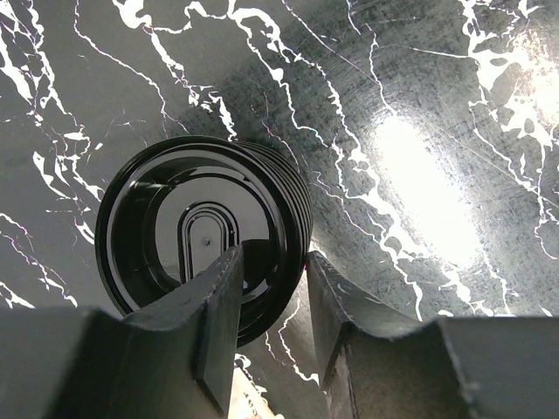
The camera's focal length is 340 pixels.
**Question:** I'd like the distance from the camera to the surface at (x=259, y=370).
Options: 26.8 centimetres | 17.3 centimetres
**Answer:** 26.8 centimetres

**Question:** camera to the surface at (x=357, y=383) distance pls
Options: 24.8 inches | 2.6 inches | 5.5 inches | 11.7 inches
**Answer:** 2.6 inches

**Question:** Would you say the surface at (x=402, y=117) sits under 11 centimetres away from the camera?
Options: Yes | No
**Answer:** No

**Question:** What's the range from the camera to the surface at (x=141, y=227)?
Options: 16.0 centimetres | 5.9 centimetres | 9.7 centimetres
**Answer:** 16.0 centimetres

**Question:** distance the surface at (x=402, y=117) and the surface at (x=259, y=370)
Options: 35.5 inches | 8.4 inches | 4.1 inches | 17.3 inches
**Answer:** 8.4 inches

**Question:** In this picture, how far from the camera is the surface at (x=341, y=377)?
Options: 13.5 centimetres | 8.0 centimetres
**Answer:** 8.0 centimetres

